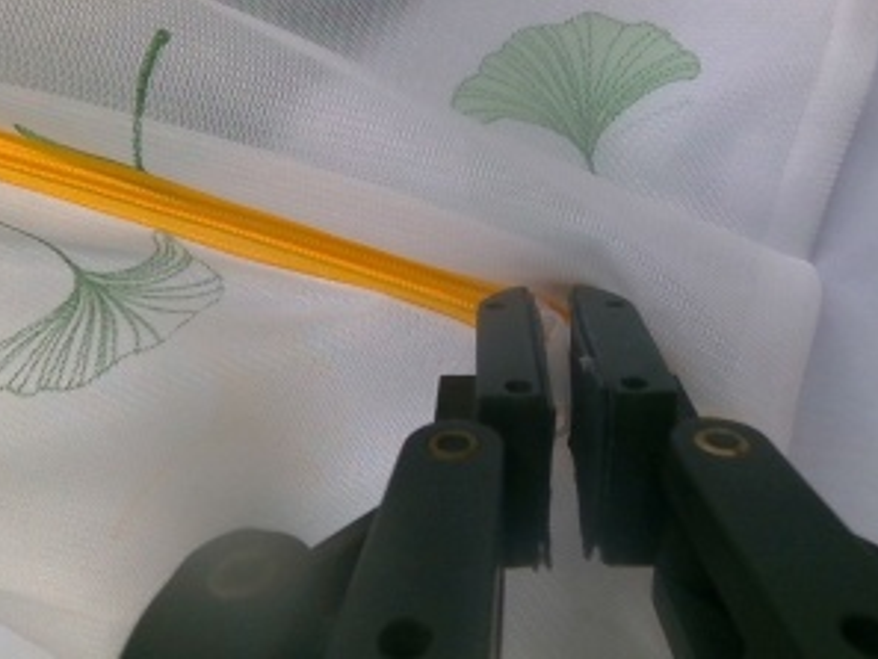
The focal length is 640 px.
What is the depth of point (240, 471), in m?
0.14
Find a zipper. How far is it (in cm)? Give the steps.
Position in the image: (60, 172)
Edge pixels: (173, 233), (187, 188)
Size in pixels = sqrt((187 - 173)^2 + (233 - 188)^2) = 47 px
Physical size ≈ 1.1 cm
Distance = focal length * physical size / size in pixels = 640 * 1.1 / 47 = 15.0 cm
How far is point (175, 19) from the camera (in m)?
0.13
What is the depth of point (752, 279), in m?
0.11
